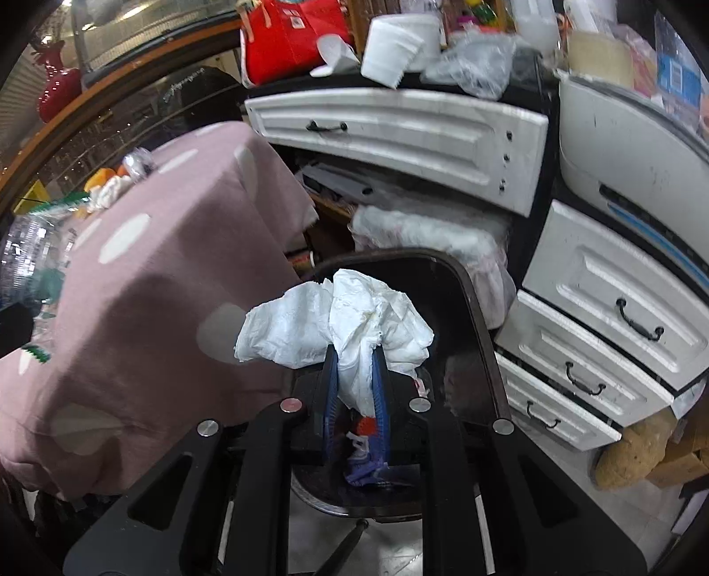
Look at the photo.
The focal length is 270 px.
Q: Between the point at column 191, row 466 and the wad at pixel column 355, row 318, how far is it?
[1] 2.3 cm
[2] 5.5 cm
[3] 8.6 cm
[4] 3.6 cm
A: 3
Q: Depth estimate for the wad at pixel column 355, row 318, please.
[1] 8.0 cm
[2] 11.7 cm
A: 2
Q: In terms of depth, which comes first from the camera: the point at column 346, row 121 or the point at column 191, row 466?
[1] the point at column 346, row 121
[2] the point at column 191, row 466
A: 2
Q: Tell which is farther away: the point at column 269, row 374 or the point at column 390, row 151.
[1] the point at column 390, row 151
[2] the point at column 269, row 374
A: 1
